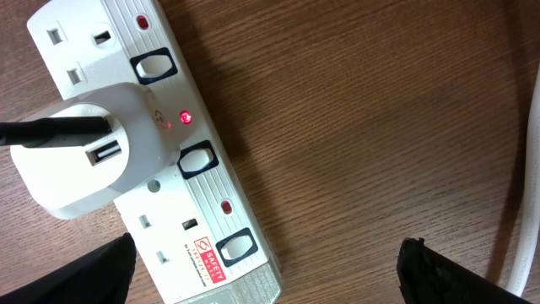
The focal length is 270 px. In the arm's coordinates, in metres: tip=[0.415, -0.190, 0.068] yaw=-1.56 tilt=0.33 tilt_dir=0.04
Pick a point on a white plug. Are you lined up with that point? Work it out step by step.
White plug: pixel (76, 176)
Where the gripper would land: (269, 195)
Offset right in the picture ≈ -0.081 m
Offset up in the picture ≈ 0.022 m
Picture right, in the arm's axes = (cos(yaw), sin(yaw)) = (cos(-1.56), sin(-1.56)) = (0.011, -1.000)
Picture up, in the arm's axes = (-sin(yaw), cos(yaw)) = (1.000, 0.011)
Move = offset right · picture right + offset up · picture up = -0.081 · (0.011, -1.000) + 0.022 · (1.000, 0.011) = (0.021, 0.081) m
Goal = tip + move = (0.415, -0.190) + (0.021, 0.081) = (0.436, -0.109) m
Length of the move = √(0.021² + 0.081²) = 0.084 m
Lined up (within 0.02 m)? 0.084 ≥ 0.02, so no
